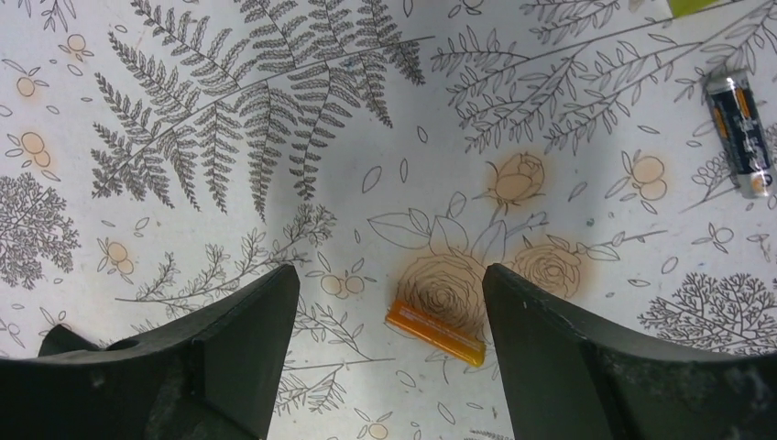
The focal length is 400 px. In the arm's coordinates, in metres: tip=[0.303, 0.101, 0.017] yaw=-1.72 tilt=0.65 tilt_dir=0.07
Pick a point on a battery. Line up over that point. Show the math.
Battery: at (732, 103)
Going straight down, the gripper lands at: (396, 260)
Offset right in the picture ≈ 0.107 m
Offset up in the picture ≈ 0.060 m
Picture right, in the arm's axes = (cos(yaw), sin(yaw)) = (cos(-1.72), sin(-1.72)) = (-0.149, -0.989)
Picture up, in the arm's axes = (-sin(yaw), cos(yaw)) = (0.989, -0.149)
Move = offset right × picture right + offset up × picture up = 0.107 × (-0.149, -0.989) + 0.060 × (0.989, -0.149) = (0.043, -0.115) m
Target = tip + move = (0.303, 0.101) + (0.043, -0.115) = (0.346, -0.014) m
Distance to move = √(0.043² + (-0.115)²) = 0.123 m
Lined up before moving (within 0.02 m)? 0.123 ≥ 0.02, so no
